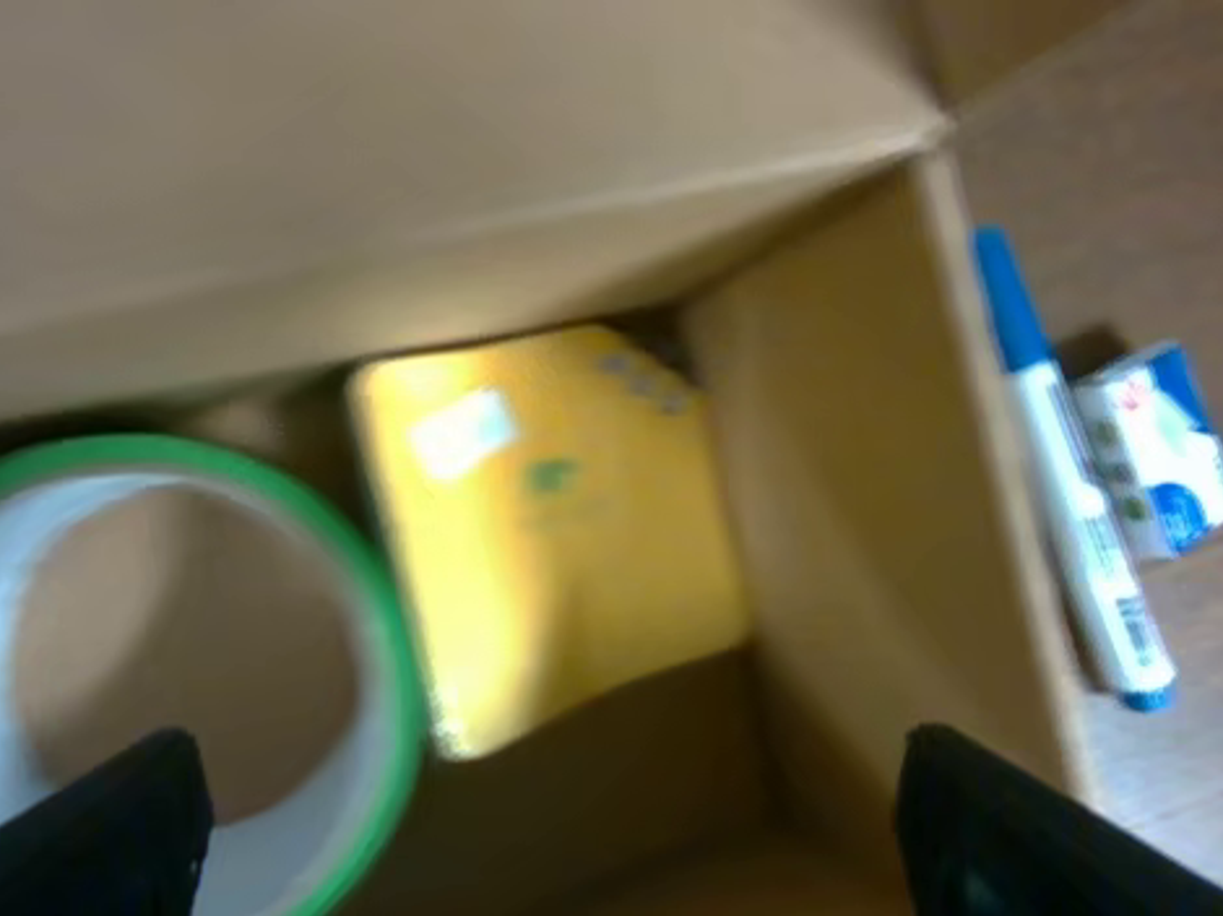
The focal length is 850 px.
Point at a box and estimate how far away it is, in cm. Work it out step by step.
Pixel: (1161, 454)
Endpoints: (1123, 360), (1194, 545)
Size in the image = √((1194 - 1123)² + (545 - 360)²) = 198 px
Real size ≈ 5.4 cm
Distance = focal length · real size / size in the image = 850 · 5.4 / 198 = 23.2 cm
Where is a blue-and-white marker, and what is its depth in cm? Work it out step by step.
Pixel: (1109, 602)
Endpoints: (973, 245), (1151, 712)
Size in the image = √((1151 - 973)² + (712 - 245)²) = 500 px
Real size ≈ 13.5 cm
Distance = focal length · real size / size in the image = 850 · 13.5 / 500 = 22.9 cm
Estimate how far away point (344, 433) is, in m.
0.190
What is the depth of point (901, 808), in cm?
9.7
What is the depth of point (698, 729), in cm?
20.9
